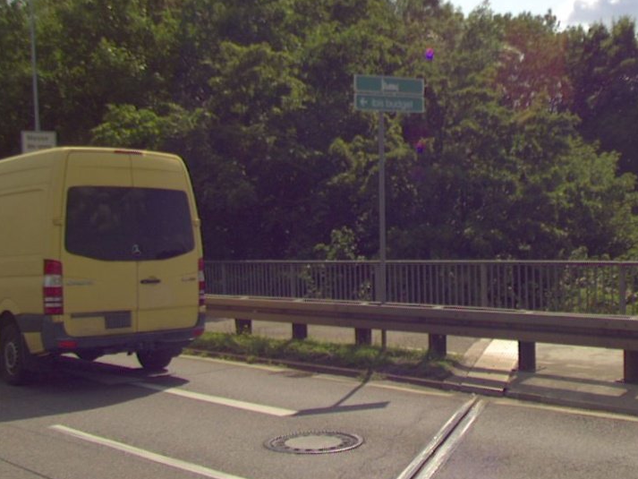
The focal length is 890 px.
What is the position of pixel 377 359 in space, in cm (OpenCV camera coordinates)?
(72, 143, 1092)

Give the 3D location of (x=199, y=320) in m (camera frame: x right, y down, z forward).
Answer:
(-1.32, 0.87, 10.10)

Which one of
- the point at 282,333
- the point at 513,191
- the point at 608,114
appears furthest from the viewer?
the point at 608,114

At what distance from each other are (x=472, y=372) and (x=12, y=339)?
520 centimetres

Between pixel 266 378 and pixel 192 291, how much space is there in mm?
1723

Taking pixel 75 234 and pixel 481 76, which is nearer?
pixel 75 234

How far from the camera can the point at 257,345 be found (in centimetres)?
1299

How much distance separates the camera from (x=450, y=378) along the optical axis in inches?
382

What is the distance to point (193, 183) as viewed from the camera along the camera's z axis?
1016cm

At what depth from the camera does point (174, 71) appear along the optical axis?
25196mm

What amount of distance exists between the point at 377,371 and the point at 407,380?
0.59 meters

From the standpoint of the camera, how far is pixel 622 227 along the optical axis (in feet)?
96.8

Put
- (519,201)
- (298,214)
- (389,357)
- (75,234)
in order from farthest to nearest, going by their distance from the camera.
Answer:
(298,214) > (519,201) > (389,357) > (75,234)

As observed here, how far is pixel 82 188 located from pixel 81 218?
304mm

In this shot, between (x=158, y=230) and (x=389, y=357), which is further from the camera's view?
(x=389, y=357)

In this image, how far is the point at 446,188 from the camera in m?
17.8

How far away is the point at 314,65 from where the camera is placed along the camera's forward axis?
77.0ft

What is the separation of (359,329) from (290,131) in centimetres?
1127

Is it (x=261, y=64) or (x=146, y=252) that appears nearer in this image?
(x=146, y=252)

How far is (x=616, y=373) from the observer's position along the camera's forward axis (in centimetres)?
938

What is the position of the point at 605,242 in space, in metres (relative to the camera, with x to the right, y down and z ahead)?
(9.69, 0.08, 29.48)

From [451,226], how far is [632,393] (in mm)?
10816

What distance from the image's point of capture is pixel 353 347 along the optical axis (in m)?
12.7
